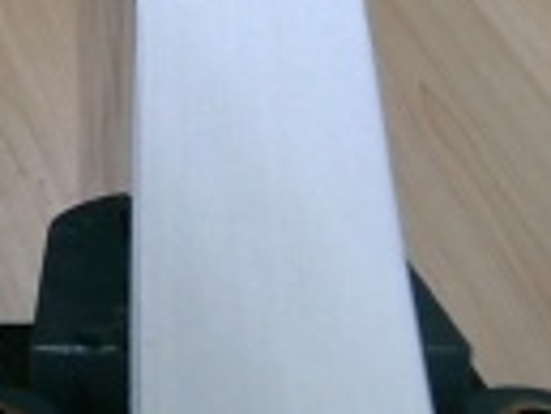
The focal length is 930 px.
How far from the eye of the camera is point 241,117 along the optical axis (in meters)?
0.080

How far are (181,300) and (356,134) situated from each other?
2.2cm

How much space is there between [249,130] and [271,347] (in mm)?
19

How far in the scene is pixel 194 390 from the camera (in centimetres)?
6.8

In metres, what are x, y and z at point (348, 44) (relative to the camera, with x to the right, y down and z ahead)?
(0.006, -0.014, 0.085)

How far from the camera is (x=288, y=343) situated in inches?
2.83

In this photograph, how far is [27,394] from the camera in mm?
75

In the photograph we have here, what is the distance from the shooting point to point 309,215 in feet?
0.254

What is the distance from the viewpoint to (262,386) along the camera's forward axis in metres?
0.070

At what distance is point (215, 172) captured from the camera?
78 millimetres

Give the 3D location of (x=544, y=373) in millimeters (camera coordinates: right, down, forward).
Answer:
(93, 59, 345)

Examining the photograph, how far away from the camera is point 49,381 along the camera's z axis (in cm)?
7.7

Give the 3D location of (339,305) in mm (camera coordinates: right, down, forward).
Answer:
(5, 8, 75)

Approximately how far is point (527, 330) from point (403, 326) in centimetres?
29.1

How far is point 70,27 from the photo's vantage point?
1.283ft
